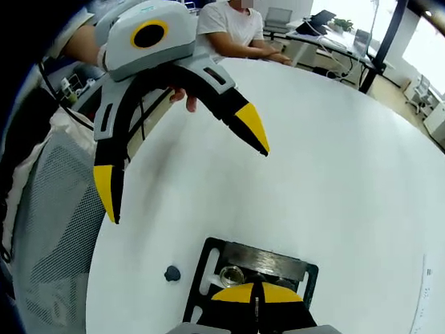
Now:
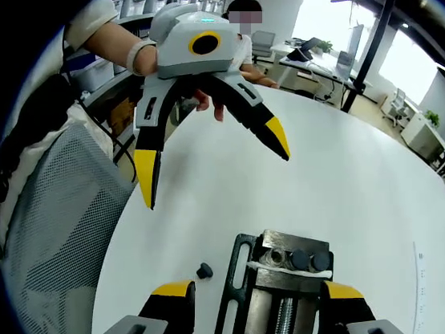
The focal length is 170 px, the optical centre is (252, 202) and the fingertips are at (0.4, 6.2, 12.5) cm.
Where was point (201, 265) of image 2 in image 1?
[167, 269]
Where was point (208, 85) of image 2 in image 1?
[170, 76]
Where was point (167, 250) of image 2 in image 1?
[143, 249]
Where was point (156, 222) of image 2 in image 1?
[137, 223]
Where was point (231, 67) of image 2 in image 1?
[196, 50]
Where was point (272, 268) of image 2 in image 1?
[227, 286]
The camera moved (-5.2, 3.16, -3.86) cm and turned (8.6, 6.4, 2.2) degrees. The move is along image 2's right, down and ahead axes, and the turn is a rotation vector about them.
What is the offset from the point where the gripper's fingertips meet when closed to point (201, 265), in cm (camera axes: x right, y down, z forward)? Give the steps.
Same point in image 1: (167, 269)
Lens distortion: too large to triangulate
Depth by eye ~ 18.1 cm
Right of the camera ~ -5.9 cm
Down from the camera ~ 7.3 cm
Offset = (right, down, depth) - fingertips = (-5.9, 7.3, 18.1) - (0.4, 6.2, 12.5) = (-6.3, 1.1, 5.6) cm
Between the fingers? no
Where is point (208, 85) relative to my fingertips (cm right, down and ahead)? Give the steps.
Same point in image 1: (170, 76)
Lens distortion: too large to triangulate
Depth by eye ~ 15.5 cm
Right of the camera ~ -5.0 cm
Down from the camera ~ -13.3 cm
Offset = (right, down, depth) - fingertips = (-5.0, -13.3, 15.5) - (0.4, 6.2, 12.5) = (-5.4, -19.5, 3.0) cm
Between the fingers? no
